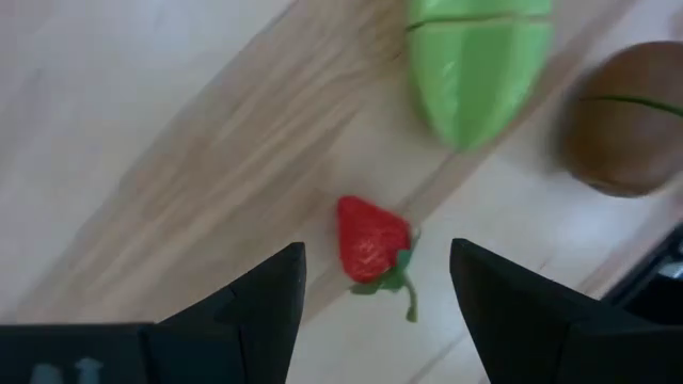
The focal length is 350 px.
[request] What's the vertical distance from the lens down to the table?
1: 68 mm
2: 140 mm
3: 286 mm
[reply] 2
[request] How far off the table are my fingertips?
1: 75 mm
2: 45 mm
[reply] 2
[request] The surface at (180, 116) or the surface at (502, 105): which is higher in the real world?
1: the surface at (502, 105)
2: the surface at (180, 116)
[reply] 1
